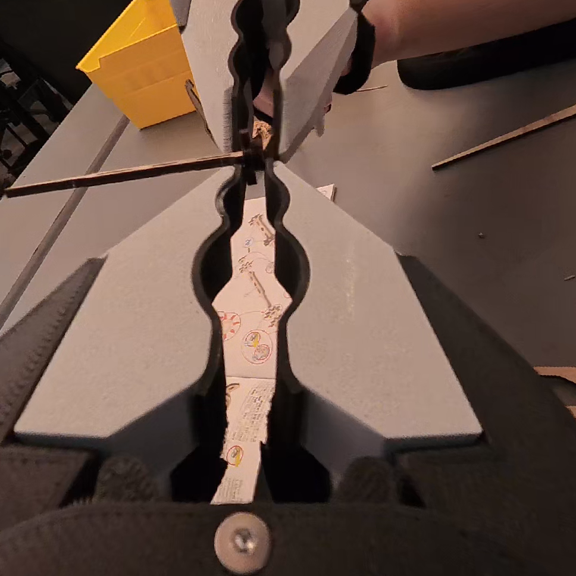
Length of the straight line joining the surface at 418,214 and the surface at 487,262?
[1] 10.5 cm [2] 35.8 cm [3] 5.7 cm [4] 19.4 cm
3
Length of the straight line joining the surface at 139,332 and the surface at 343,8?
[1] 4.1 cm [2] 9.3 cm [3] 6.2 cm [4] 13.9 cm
4
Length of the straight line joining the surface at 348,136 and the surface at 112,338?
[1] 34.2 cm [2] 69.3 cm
1
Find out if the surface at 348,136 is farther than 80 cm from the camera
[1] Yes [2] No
2
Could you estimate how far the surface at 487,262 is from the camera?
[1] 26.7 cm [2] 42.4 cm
1
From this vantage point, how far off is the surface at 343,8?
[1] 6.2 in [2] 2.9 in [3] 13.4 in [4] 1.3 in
1
